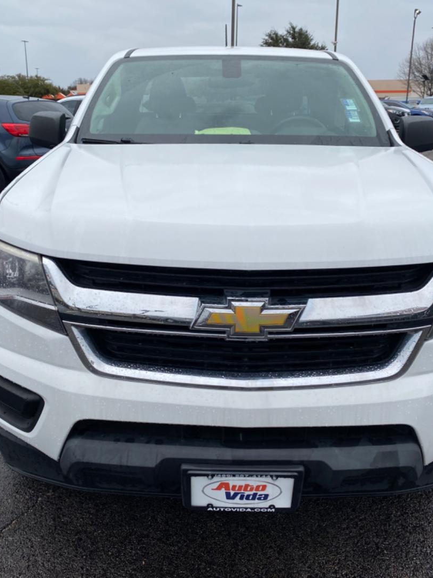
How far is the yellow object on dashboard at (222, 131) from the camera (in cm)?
306.4
